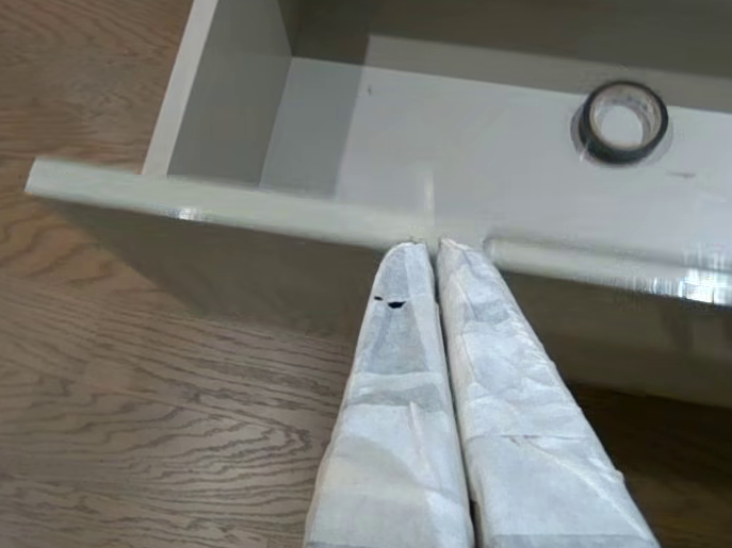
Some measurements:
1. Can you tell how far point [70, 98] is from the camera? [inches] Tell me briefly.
The depth of point [70, 98] is 42.6 inches.
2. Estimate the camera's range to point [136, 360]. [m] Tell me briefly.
Point [136, 360] is at a depth of 0.932 metres.
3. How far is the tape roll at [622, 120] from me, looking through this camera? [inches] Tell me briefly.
The tape roll at [622, 120] appears at a camera distance of 21.2 inches.
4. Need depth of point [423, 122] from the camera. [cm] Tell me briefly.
Point [423, 122] appears at a camera distance of 56.0 centimetres.
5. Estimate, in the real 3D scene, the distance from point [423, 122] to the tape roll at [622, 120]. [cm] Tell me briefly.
The Euclidean distance from point [423, 122] to the tape roll at [622, 120] measures 15.5 centimetres.
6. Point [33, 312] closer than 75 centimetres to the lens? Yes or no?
No
